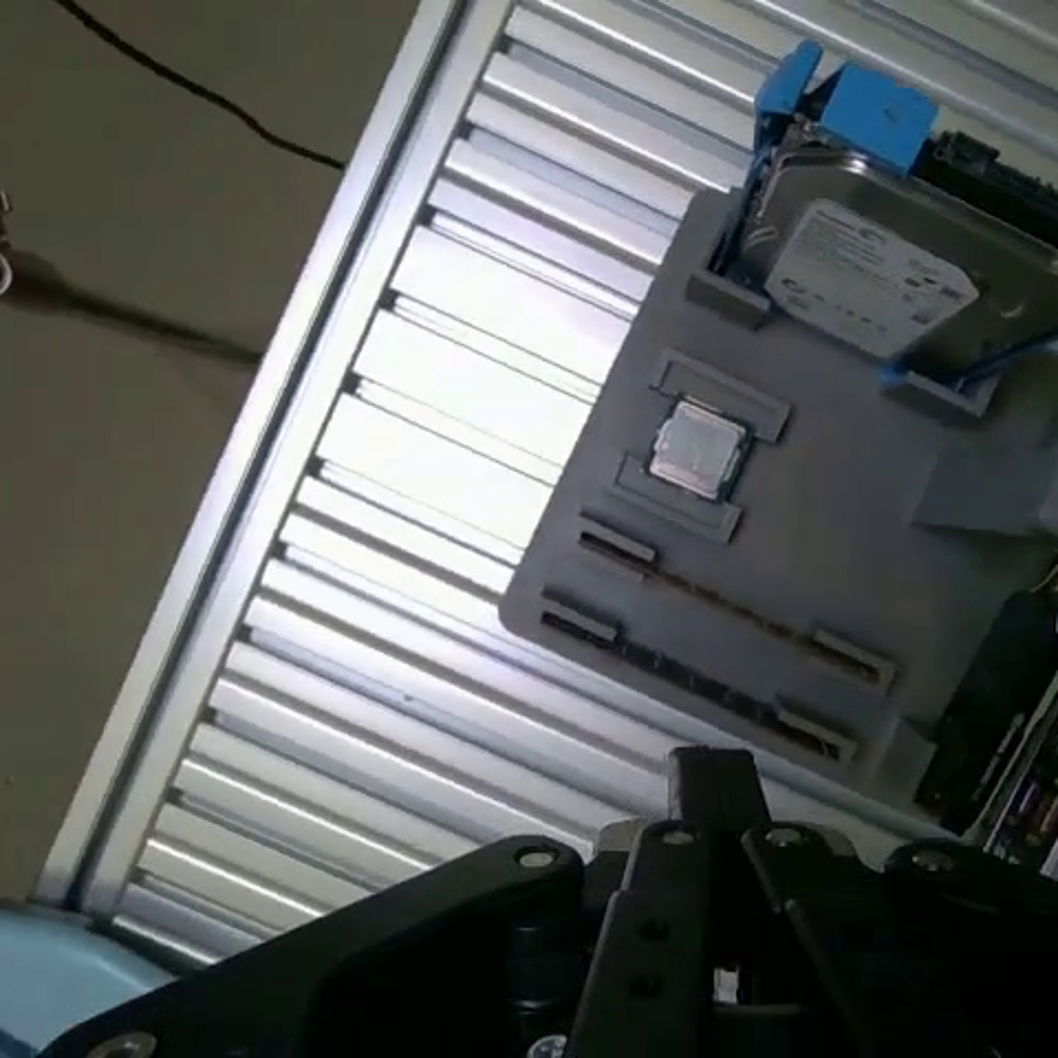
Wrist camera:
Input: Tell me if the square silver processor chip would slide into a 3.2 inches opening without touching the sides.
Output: yes
